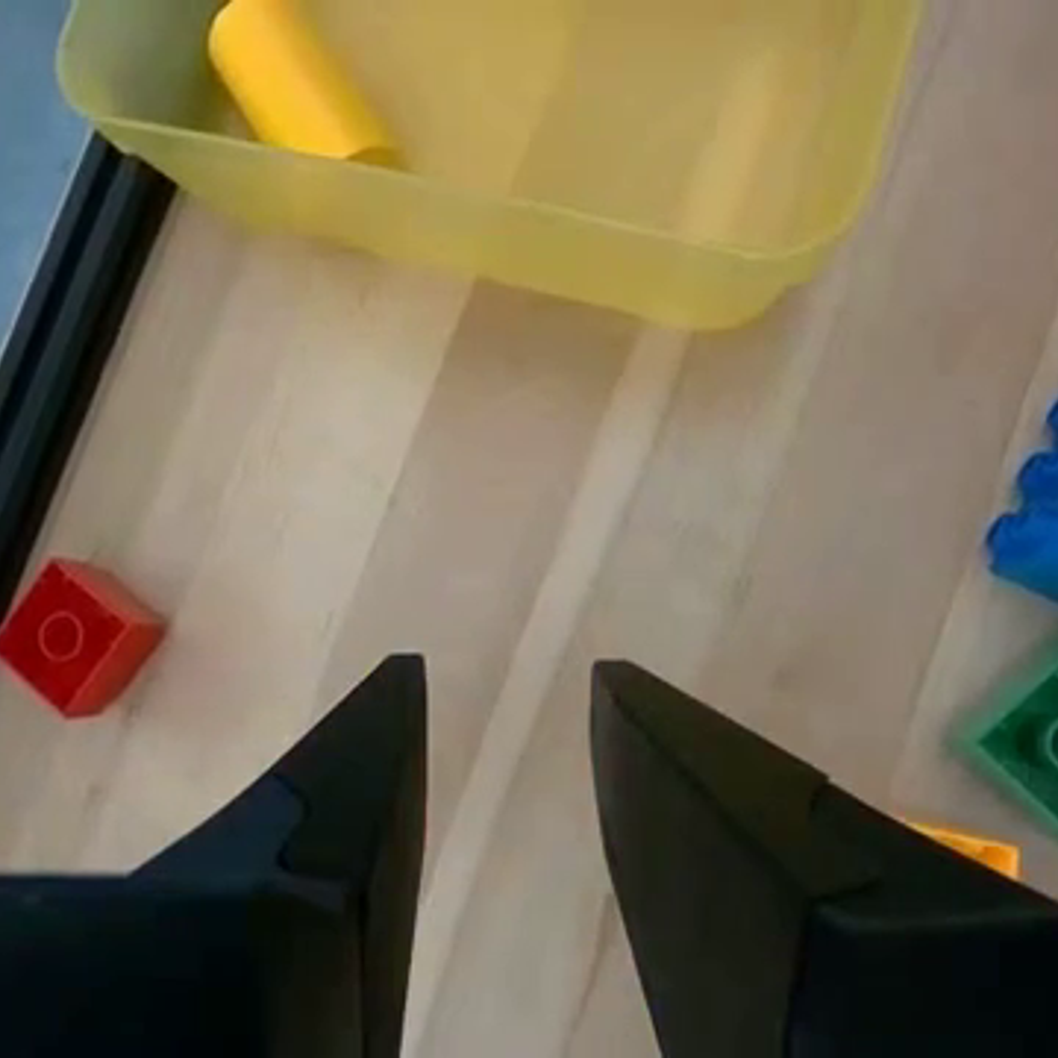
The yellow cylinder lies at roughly 25.1 centimetres from the camera.
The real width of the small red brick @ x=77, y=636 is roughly 3.7 centimetres.
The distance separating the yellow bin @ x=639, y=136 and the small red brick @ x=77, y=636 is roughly 20.6 centimetres.
